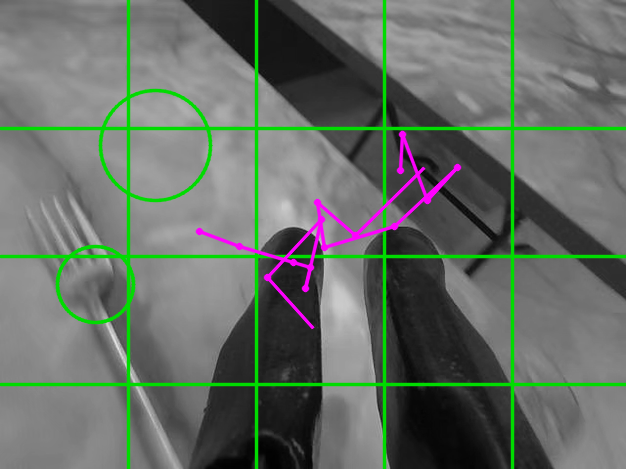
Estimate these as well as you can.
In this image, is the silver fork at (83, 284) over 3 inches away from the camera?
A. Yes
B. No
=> A. Yes
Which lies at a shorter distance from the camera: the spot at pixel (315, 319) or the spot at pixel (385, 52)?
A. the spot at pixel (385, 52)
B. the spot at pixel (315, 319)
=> B. the spot at pixel (315, 319)
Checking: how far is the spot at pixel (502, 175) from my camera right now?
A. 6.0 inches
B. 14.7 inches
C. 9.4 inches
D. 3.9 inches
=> C. 9.4 inches
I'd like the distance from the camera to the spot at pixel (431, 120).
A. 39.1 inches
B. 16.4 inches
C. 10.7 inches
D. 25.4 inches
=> C. 10.7 inches
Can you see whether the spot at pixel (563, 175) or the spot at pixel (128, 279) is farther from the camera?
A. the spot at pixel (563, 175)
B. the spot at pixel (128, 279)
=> A. the spot at pixel (563, 175)
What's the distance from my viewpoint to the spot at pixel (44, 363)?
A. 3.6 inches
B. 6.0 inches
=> B. 6.0 inches
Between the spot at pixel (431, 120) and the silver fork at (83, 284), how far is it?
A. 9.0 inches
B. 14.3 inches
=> A. 9.0 inches
